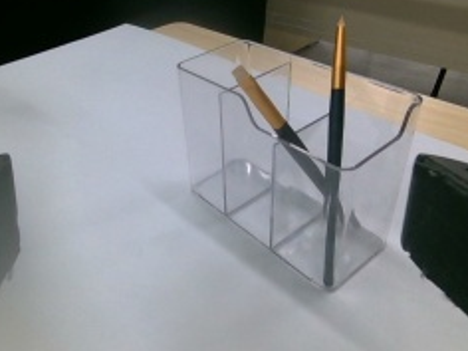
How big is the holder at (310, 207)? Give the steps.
Actual size ≈ 13.0 cm
Opposite edges: (186, 133), (396, 199)
Apparent size = sqrt((396 - 186)^2 + (199 - 133)^2) = 220 px
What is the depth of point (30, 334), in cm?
23.3
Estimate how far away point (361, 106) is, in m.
0.232
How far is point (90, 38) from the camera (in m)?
0.639
